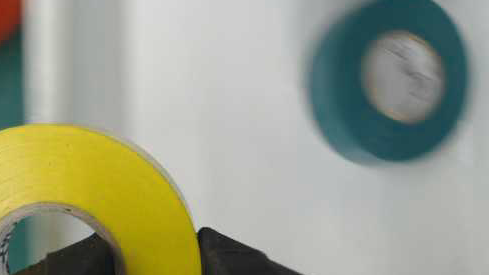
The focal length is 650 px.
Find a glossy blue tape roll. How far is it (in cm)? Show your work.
Pixel: (401, 35)
Opposite edges: (316, 118), (463, 45)
Apparent span = √((463 − 316)² + (118 − 45)²) = 164 px
Real span ≈ 7.4 cm
Depth = focal length × real span ÷ apparent span = 650 × 7.4 ÷ 164 = 29.3 cm
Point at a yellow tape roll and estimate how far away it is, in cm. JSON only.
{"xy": [21, 171], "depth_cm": 13.1}
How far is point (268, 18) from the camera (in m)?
0.274
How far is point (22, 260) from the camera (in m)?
0.245
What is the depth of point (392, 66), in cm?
29.1
